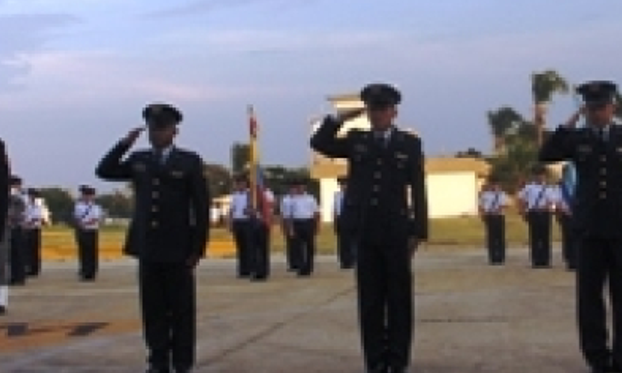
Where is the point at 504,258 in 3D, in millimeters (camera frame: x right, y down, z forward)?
(3702, 1381, 24796)

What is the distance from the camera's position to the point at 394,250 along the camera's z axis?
27.9 ft

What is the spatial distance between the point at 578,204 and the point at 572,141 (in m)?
0.43

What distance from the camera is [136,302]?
16.4 meters

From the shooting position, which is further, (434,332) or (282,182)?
(282,182)

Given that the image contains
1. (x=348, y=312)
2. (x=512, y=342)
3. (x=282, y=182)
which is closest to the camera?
(x=512, y=342)

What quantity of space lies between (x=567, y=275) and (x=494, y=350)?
989 centimetres

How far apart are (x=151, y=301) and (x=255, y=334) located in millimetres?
2952

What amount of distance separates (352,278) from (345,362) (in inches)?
440

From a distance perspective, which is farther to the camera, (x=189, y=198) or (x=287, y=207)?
(x=287, y=207)

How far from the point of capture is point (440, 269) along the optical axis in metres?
22.2

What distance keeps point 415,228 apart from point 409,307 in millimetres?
520

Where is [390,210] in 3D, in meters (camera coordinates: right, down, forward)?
(0.52, 0.16, 8.43)

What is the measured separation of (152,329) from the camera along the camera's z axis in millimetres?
8715

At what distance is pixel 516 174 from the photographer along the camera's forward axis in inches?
2555

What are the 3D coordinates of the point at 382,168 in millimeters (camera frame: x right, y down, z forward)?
(467, -119, 8489)

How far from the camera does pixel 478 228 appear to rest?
152ft

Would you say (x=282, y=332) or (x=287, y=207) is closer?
(x=282, y=332)

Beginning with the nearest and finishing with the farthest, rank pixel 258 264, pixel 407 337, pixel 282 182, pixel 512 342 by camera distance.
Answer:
pixel 407 337, pixel 512 342, pixel 258 264, pixel 282 182

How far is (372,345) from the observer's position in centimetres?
839

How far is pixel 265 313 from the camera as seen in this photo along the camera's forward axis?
1398 cm

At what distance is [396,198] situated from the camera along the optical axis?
8.46 m

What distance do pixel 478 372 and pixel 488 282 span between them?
9.78 meters
